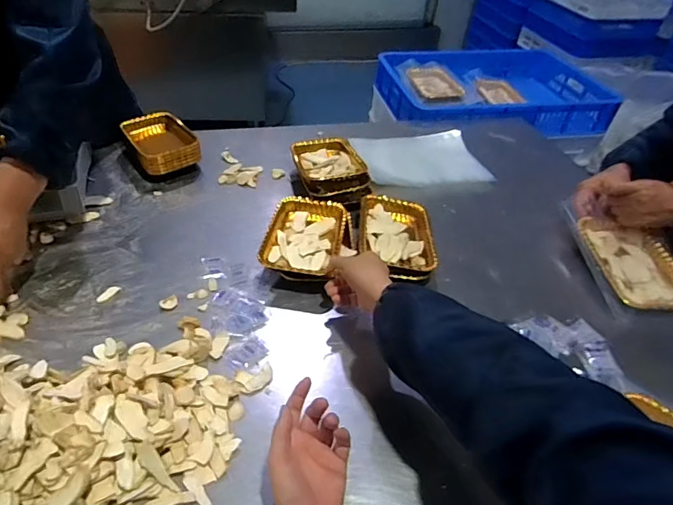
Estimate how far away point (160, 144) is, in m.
0.927
